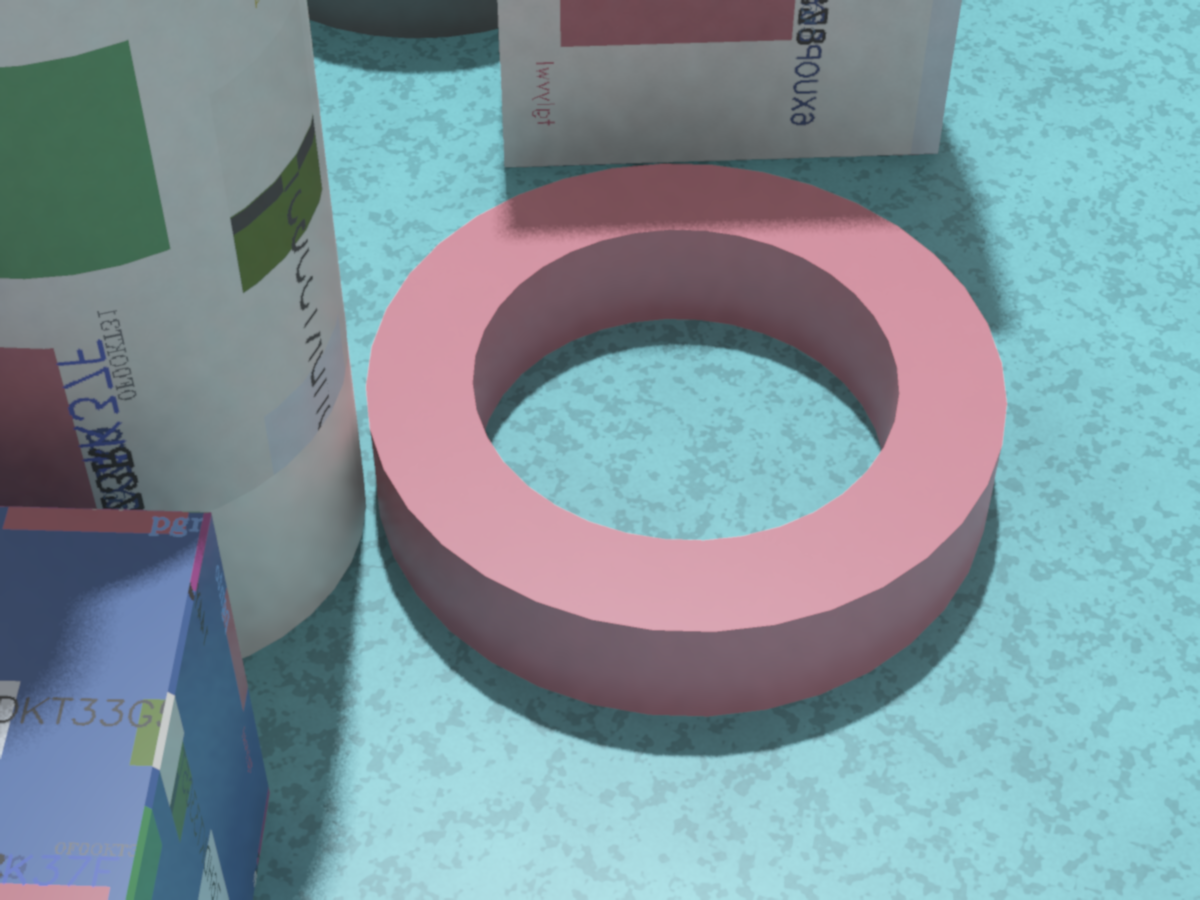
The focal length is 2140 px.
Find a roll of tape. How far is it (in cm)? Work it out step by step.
Position in the image: (670, 594)
Endpoints: (367, 395), (993, 484)
Size in the image = sqrt((993 - 367)^2 + (484 - 395)^2) = 632 px
True size ≈ 11.0 cm
Distance from the camera = focal length * true size / size in the image = 2140 * 11.0 / 632 = 37.2 cm
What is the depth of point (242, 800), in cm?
32.6
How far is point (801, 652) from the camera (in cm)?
35.3
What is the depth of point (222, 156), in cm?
29.5
